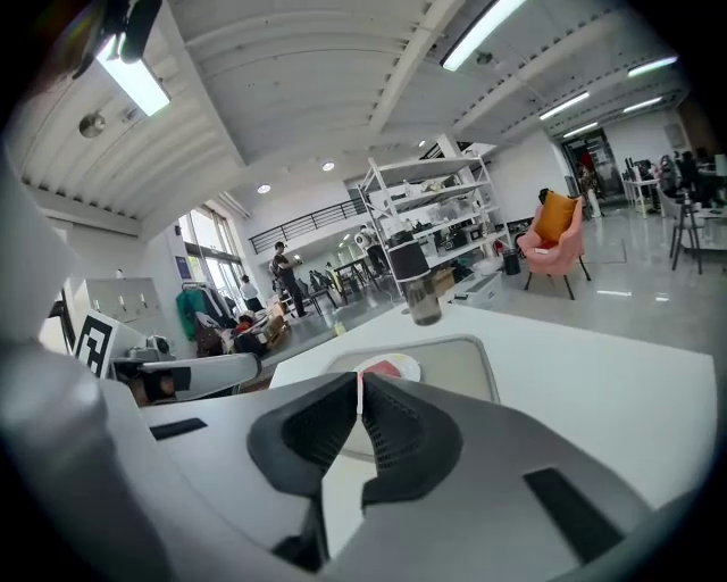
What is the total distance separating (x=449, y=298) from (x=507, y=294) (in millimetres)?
804

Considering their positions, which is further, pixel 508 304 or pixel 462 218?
pixel 462 218

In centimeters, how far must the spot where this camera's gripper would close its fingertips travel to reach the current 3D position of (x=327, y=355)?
44.5

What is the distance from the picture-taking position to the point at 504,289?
6.219 feet

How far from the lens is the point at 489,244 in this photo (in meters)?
2.656

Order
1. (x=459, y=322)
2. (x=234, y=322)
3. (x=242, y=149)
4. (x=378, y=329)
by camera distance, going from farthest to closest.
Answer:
1. (x=234, y=322)
2. (x=242, y=149)
3. (x=378, y=329)
4. (x=459, y=322)

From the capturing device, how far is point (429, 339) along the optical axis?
364 millimetres

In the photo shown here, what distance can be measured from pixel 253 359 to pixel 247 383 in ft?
8.024

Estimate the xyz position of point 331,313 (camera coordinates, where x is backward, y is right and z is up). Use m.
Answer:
(-3.117, -0.568, -0.452)

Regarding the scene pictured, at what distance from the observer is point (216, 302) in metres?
2.425

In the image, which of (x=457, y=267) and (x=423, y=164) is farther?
(x=457, y=267)

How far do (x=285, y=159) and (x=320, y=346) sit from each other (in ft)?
8.090

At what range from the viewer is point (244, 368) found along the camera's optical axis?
12.3cm

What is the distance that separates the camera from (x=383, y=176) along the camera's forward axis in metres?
1.865

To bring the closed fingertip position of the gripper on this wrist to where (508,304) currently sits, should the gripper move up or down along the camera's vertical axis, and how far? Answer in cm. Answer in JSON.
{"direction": "down", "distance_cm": 12.2}

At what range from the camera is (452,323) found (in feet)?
1.297

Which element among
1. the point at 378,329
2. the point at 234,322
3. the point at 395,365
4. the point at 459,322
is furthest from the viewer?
the point at 234,322

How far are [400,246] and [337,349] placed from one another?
36.0cm

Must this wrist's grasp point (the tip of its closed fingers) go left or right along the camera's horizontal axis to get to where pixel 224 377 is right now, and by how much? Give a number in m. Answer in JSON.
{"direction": "left", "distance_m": 0.104}

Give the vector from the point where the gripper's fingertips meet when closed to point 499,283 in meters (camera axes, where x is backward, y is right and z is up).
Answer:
(-1.580, 1.607, 0.113)

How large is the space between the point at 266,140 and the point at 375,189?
160.4 centimetres

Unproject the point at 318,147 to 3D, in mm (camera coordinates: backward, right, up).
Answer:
(-1950, -600, 1967)

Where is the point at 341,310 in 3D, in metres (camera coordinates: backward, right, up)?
(-3.028, -0.366, -0.396)

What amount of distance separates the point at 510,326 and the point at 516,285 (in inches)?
90.69

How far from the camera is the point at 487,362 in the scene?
0.229 metres

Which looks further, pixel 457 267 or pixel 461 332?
pixel 457 267

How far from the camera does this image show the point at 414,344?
372 millimetres
